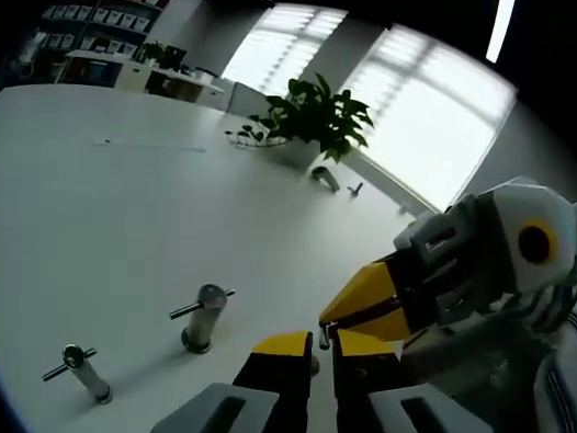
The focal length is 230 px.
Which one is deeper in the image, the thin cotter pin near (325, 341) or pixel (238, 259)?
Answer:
pixel (238, 259)
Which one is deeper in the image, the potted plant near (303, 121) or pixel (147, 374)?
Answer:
the potted plant near (303, 121)
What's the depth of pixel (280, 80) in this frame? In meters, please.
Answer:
2.966 m
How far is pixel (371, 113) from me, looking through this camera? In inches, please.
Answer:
90.6 in
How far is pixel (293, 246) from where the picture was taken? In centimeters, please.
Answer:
37.5 cm
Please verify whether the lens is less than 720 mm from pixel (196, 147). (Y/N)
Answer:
Y
